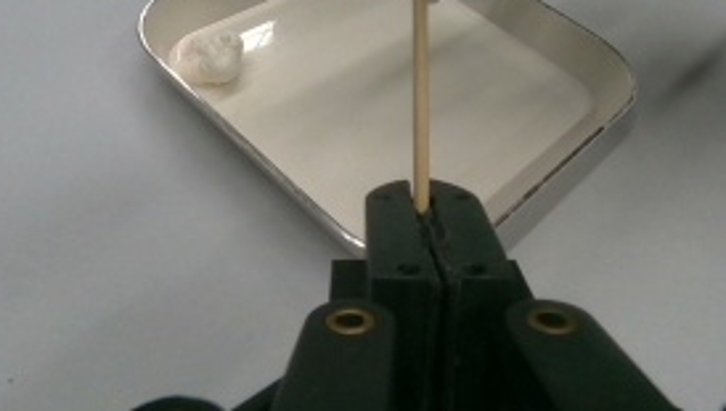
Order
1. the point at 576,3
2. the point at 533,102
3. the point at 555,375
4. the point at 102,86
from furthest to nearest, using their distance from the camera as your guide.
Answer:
the point at 576,3
the point at 533,102
the point at 102,86
the point at 555,375

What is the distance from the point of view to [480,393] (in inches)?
3.09

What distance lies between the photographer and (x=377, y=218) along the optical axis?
95 millimetres

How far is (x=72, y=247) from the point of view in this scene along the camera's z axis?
0.166m

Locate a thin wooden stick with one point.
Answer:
[419,91]

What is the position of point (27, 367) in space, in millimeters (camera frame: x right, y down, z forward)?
(-84, 41, 144)

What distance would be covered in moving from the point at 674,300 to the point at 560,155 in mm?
64

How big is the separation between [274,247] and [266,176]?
2.9 centimetres

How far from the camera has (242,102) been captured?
0.208 metres

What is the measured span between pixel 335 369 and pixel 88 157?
154 mm

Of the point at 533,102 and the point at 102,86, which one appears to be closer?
the point at 102,86

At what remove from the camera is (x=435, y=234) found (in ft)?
0.306

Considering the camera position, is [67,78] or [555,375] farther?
[67,78]

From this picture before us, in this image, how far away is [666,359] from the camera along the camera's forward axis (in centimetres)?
17.2

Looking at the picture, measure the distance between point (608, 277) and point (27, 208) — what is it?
0.183m

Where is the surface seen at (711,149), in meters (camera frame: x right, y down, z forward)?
(0.142, -0.023, 0.234)

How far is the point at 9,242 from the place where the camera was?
6.46 inches

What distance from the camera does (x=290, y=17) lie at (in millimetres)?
243
